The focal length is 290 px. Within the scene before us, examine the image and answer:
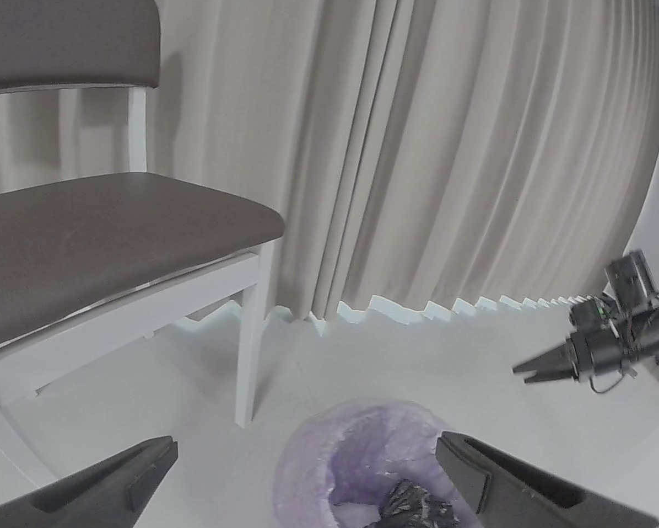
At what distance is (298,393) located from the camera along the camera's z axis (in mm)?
632

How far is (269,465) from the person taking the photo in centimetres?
45.0

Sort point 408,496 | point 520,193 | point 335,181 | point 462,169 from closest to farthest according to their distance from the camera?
point 408,496 → point 335,181 → point 462,169 → point 520,193

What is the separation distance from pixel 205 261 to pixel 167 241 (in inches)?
1.68

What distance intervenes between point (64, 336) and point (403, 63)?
3.011 ft

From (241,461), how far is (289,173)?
25.36 inches

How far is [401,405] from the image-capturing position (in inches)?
14.76

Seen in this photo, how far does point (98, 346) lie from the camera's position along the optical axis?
0.609ft

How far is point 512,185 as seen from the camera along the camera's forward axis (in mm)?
1045

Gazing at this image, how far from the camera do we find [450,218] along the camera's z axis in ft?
3.066

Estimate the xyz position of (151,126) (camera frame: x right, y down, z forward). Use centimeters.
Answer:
(-41.0, -33.9, 57.0)

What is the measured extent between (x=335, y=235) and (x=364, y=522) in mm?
645

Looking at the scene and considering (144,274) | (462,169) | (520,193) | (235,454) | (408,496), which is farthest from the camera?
(520,193)

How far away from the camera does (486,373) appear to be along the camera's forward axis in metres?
0.876

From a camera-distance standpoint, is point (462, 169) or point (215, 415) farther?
point (462, 169)

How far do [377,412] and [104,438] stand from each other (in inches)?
20.24

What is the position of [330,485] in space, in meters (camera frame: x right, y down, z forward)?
(0.007, 0.232, 0.247)

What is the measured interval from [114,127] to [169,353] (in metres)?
0.552

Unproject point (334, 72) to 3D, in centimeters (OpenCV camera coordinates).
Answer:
(2.1, -45.7, 62.1)

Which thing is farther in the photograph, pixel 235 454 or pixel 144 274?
pixel 235 454

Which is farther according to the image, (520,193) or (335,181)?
(520,193)

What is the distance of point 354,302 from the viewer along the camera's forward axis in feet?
3.212

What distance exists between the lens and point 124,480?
0.161 feet
